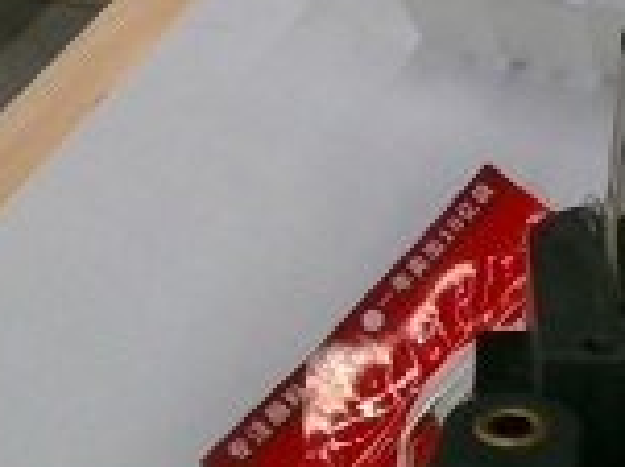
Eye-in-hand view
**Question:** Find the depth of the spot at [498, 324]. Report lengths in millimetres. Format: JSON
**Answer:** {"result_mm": 330}

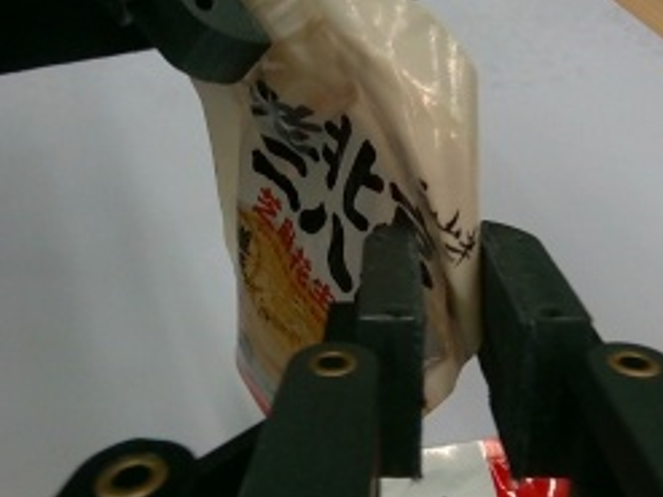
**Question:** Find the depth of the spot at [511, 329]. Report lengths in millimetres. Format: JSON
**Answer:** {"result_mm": 75}

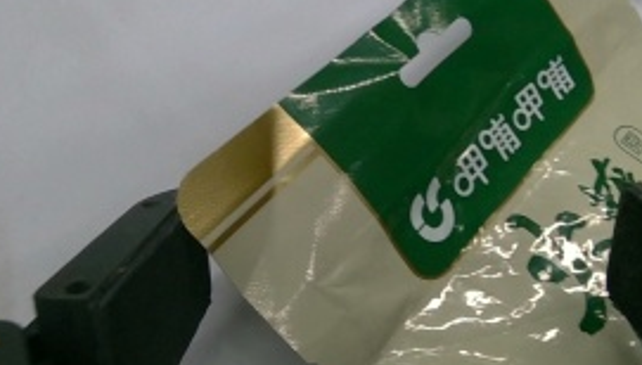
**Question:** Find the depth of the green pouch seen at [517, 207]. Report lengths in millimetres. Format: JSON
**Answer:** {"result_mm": 122}

